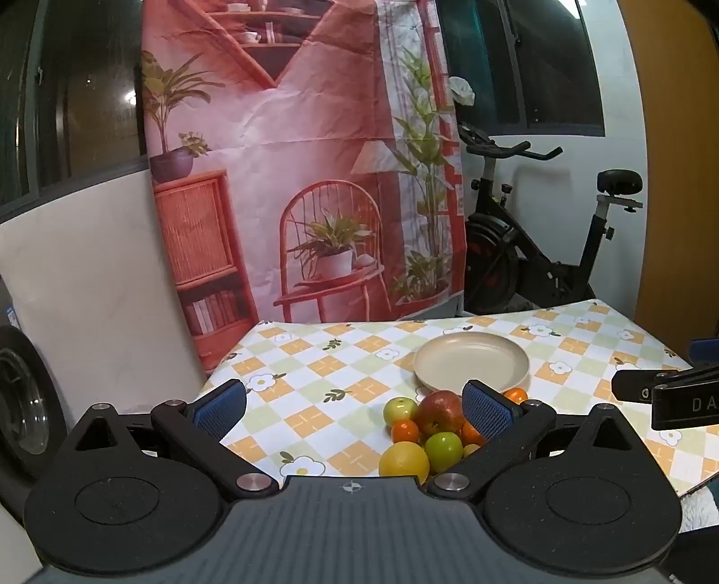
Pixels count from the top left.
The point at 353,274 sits 4.0 feet from the camera.
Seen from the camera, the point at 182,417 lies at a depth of 0.3 feet.
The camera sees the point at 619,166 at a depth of 3.5 feet.
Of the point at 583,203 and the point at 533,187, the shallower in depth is the point at 583,203.
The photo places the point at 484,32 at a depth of 4.8 feet.
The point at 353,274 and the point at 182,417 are 3.8 feet apart.
